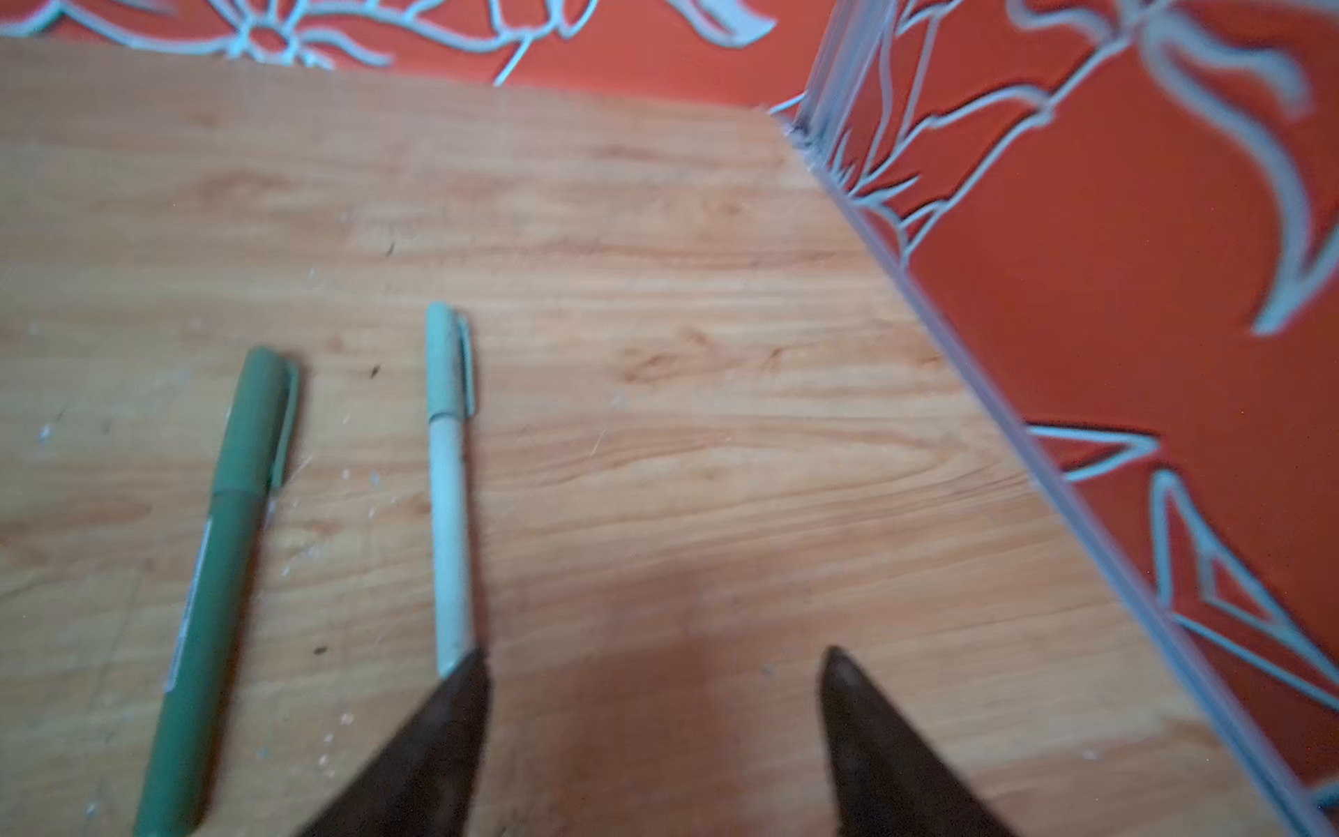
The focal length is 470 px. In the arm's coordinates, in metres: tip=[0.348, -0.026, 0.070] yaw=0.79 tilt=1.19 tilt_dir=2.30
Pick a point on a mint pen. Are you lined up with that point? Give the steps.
Mint pen: at (452, 536)
Where the gripper would land if lowered vertically: (631, 727)
Offset right in the picture: about -0.061 m
Offset up in the picture: about 0.046 m
Picture right, in the arm's axes = (cos(yaw), sin(yaw)) = (cos(0.79), sin(0.79)) = (0.704, 0.710)
Picture up, in the arm's axes = (-sin(yaw), cos(yaw)) = (-0.710, 0.704)
Move = offset right * picture right + offset up * picture up = -0.061 * (0.704, 0.710) + 0.046 * (-0.710, 0.704) = (-0.076, -0.011) m
Goal = tip + move = (0.348, -0.026) + (-0.076, -0.011) = (0.272, -0.037) m
Distance to move = sqrt((-0.076)^2 + (-0.011)^2) = 0.077 m
Lined up (within 0.02 m)? 0.077 >= 0.02, so no
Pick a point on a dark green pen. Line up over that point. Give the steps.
Dark green pen: at (210, 603)
Where the gripper would land if lowered vertically: (631, 727)
Offset right in the picture: about -0.119 m
Offset up in the picture: about 0.022 m
Picture right, in the arm's axes = (cos(yaw), sin(yaw)) = (cos(0.79), sin(0.79)) = (0.704, 0.710)
Picture up, in the arm's axes = (-sin(yaw), cos(yaw)) = (-0.710, 0.704)
Move = offset right * picture right + offset up * picture up = -0.119 * (0.704, 0.710) + 0.022 * (-0.710, 0.704) = (-0.099, -0.069) m
Goal = tip + move = (0.348, -0.026) + (-0.099, -0.069) = (0.249, -0.095) m
Distance to move = sqrt((-0.099)^2 + (-0.069)^2) = 0.121 m
Lined up before the move (within 0.02 m)? 0.121 >= 0.02, so no
